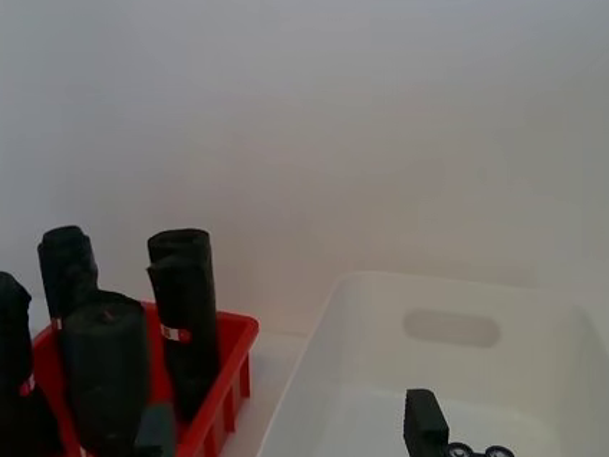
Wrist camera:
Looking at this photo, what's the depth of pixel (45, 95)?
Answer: About 57.0 cm.
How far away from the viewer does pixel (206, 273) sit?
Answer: About 42.1 cm.
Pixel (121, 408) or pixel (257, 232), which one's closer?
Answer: Pixel (121, 408).
